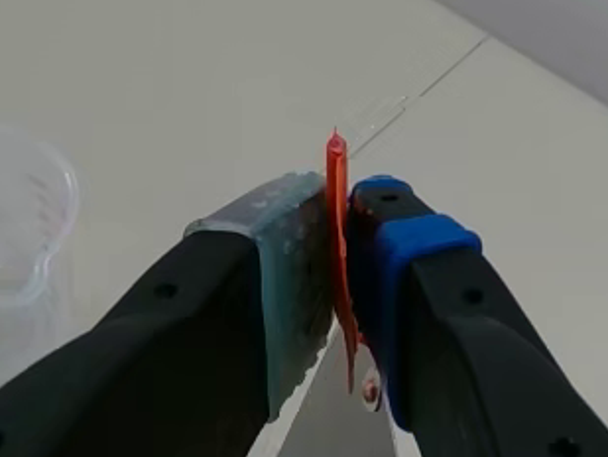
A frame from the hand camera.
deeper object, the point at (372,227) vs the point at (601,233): The point at (601,233).
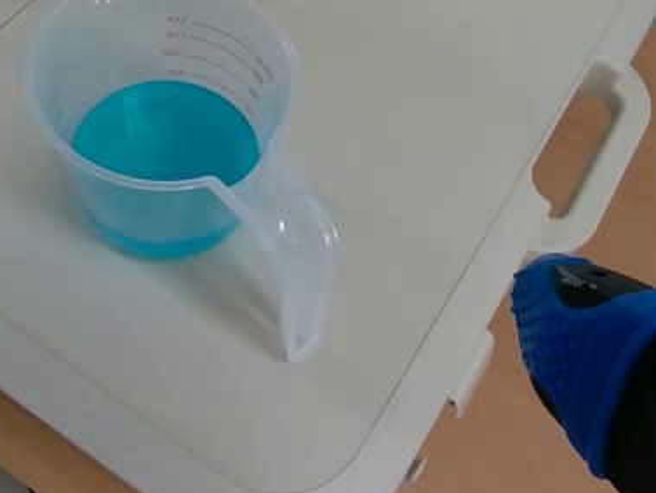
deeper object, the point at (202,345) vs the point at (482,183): The point at (482,183).
